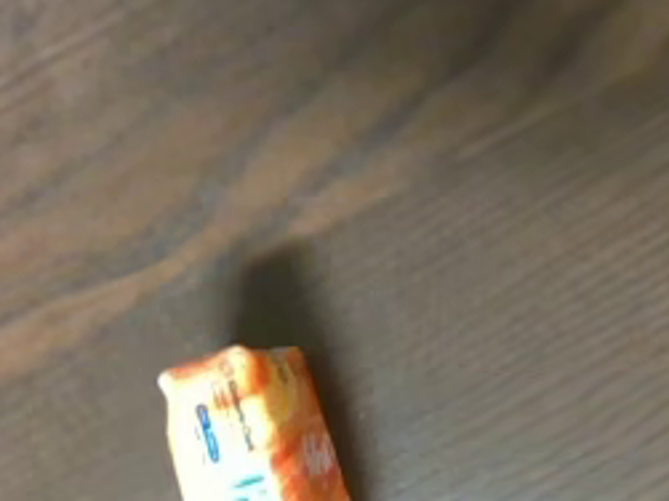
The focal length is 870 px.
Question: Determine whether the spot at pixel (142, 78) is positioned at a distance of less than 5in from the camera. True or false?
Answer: False.

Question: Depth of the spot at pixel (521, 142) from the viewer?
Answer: 10.0in.

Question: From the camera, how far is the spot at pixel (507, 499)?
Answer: 9.5in.

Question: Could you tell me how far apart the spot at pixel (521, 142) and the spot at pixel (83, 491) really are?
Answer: 6.7in.

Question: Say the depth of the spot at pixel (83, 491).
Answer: 10.7in.

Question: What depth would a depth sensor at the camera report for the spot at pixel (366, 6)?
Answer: 10.6in.

